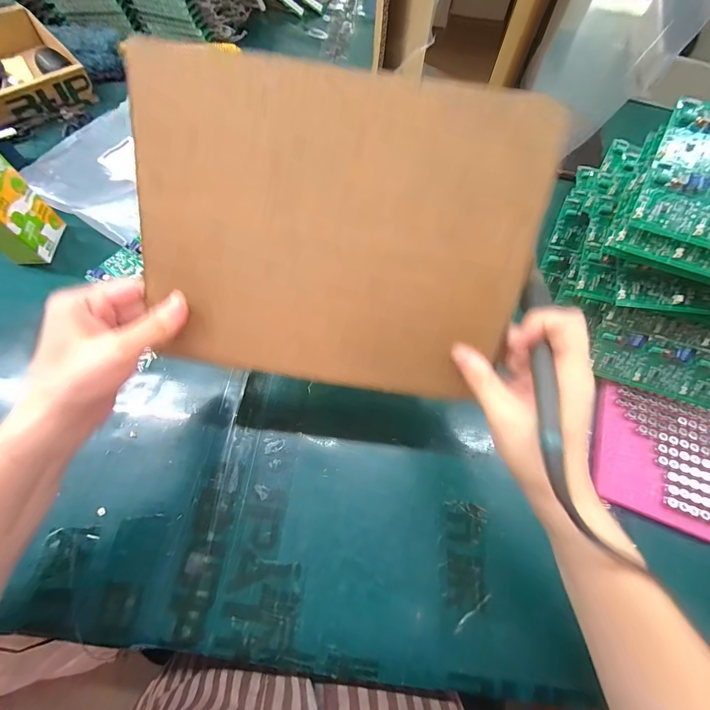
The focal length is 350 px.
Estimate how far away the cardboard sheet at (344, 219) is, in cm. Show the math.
Edge pixels: (125, 73), (566, 138)
Real size: about 29.3 cm
Apparent size = sqrt((566 - 125)^2 + (138 - 73)^2) = 446 px
Depth = focal length * real size / apparent size = 350 * 29.3 / 446 = 23.0 cm
